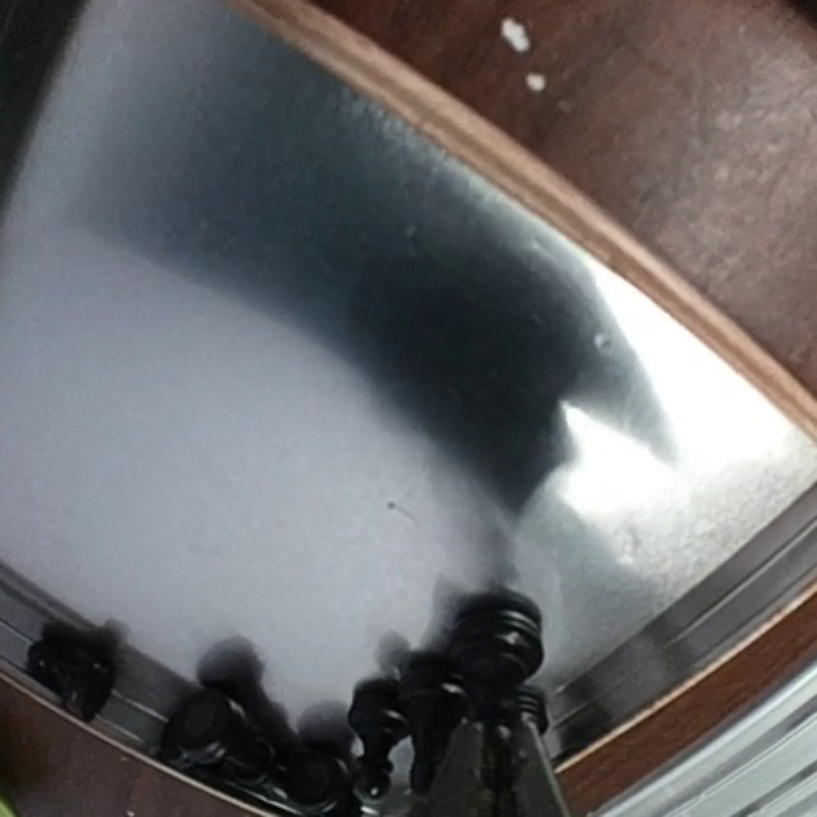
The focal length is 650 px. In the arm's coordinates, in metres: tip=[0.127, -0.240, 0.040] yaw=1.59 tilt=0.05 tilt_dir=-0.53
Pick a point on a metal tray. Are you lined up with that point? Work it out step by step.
Metal tray: pixel (246, 384)
Where the gripper would land: (501, 621)
Offset right in the image ≈ -0.042 m
Offset up in the image ≈ 0.048 m
Image right, in the arm's axes = (cos(yaw), sin(yaw)) = (cos(1.59), sin(1.59)) = (-0.019, 1.000)
Image up, in the arm's axes = (-sin(yaw), cos(yaw)) = (-1.000, -0.019)
Move = offset right × image right + offset up × image up = -0.042 × (-0.019, 1.000) + 0.048 × (-1.000, -0.019) = (-0.047, -0.043) m
New position = tip + move = (0.127, -0.240) + (-0.047, -0.043) = (0.080, -0.283) m
Distance to move = √((-0.047)² + (-0.043)²) = 0.064 m
Lined up (within 0.02 m)? 0.064 ≥ 0.02, so no
